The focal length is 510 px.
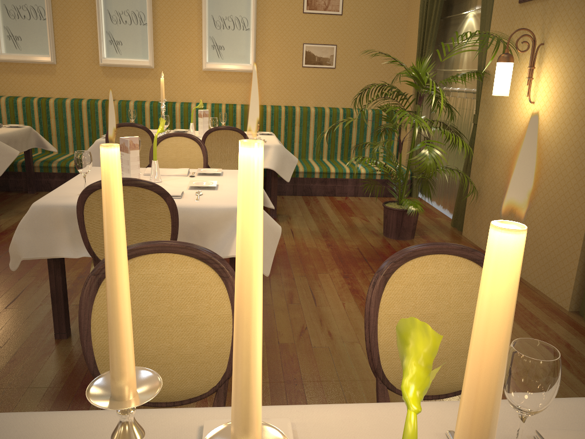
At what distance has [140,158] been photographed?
4.59 meters

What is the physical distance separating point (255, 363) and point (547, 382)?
0.63m

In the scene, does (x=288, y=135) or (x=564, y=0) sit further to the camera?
(x=564, y=0)

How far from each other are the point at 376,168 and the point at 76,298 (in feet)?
13.4

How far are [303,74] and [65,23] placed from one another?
9.74 feet

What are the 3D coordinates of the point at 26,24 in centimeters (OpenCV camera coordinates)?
(-324, -238, 617)

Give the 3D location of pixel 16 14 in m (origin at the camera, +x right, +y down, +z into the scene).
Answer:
(-3.34, -2.49, 6.13)

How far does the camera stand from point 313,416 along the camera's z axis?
0.99 m

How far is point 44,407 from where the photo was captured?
2.15 meters

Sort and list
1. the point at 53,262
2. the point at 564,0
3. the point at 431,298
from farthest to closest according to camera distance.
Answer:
1. the point at 564,0
2. the point at 53,262
3. the point at 431,298

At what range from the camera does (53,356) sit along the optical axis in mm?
2533

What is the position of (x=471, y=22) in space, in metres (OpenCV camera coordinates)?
(1.85, -2.05, 5.25)

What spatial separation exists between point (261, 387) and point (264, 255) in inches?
88.0

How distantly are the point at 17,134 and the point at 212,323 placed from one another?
15.8 feet

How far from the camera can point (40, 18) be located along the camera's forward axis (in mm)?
6172

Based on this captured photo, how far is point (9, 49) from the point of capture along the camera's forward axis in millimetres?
6231

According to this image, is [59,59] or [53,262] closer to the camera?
[53,262]

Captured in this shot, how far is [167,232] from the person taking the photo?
2299mm

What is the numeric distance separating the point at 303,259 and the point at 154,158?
1528 mm

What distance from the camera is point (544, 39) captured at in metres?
3.59

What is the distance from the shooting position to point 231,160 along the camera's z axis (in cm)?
464

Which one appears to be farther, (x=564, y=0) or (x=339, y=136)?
(x=339, y=136)

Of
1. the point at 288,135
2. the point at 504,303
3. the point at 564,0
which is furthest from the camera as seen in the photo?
the point at 564,0
